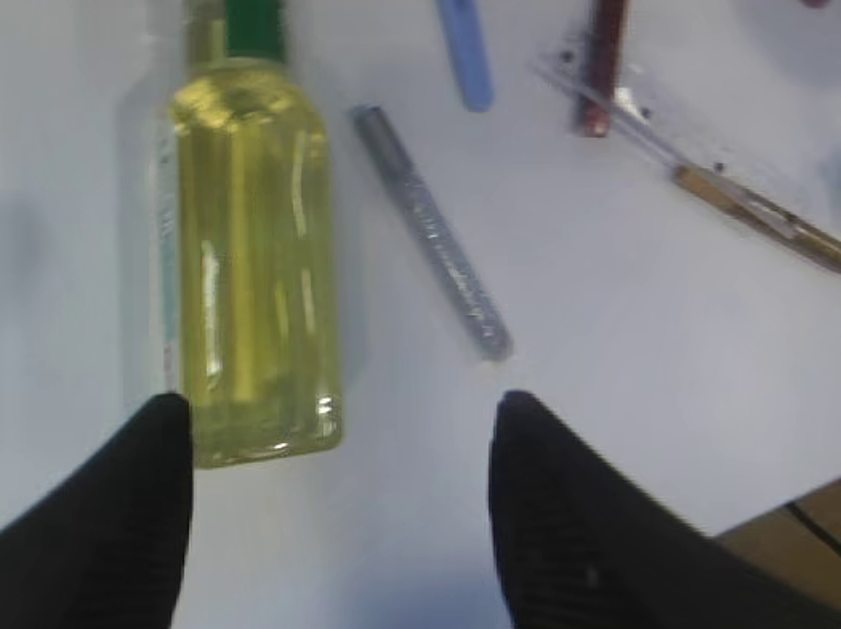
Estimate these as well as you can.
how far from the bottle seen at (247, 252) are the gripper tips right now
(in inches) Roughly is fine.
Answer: 6
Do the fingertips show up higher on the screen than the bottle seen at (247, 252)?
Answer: no
